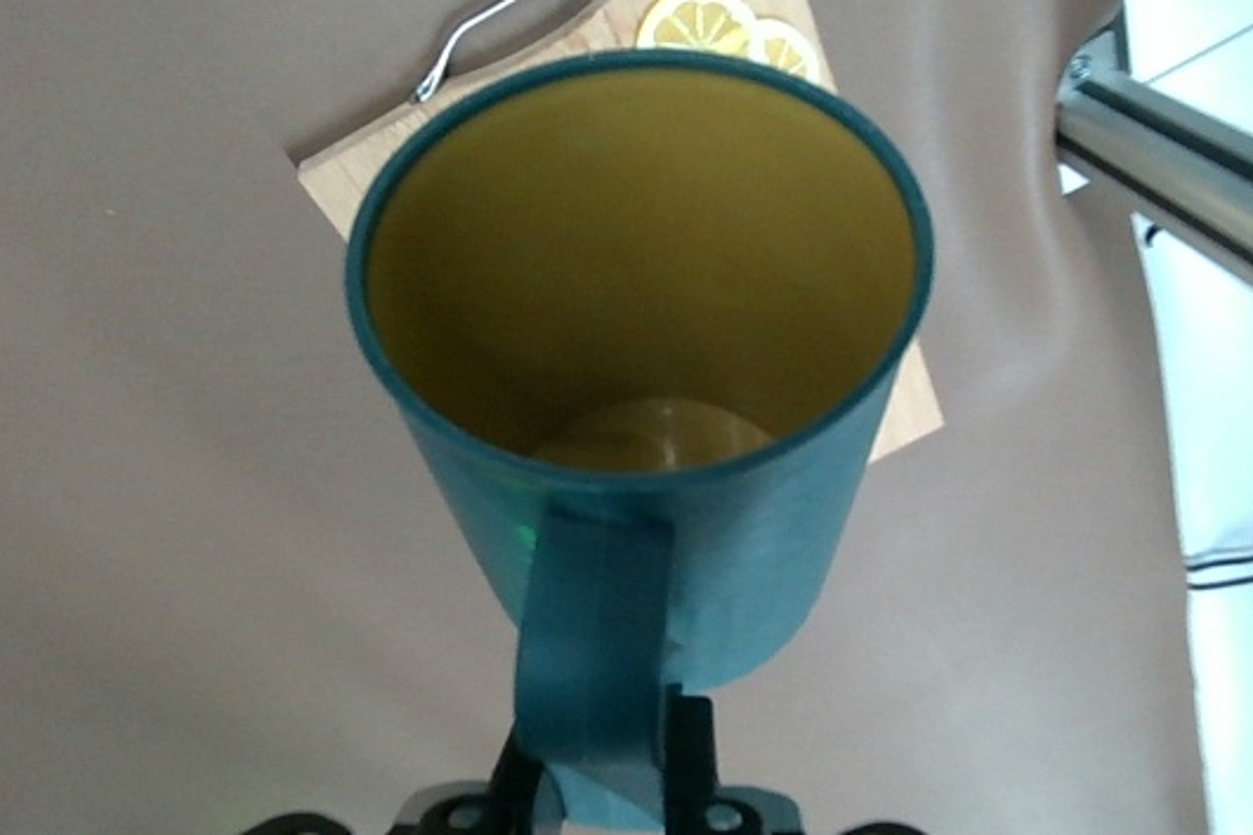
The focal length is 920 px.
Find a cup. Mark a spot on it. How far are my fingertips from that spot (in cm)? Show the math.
Where the fingertips would meet: pixel (615, 780), depth ~ 16.4 cm
Cup: pixel (643, 272), depth ~ 19.1 cm
Forward = object depth - fingertip depth = 19.1 - 16.4 = 2.7 cm
Right of the fingertips ~ 0.4 cm
Down from the fingertips ~ -9.6 cm
Total distance = sqrt(forward**2 + right**2 + down**2) = sqrt(2.7**2 + 0.4**2 + (-9.6)**2) = 10.0 cm
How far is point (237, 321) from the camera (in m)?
0.452
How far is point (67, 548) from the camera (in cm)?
50.5
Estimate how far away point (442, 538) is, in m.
0.566
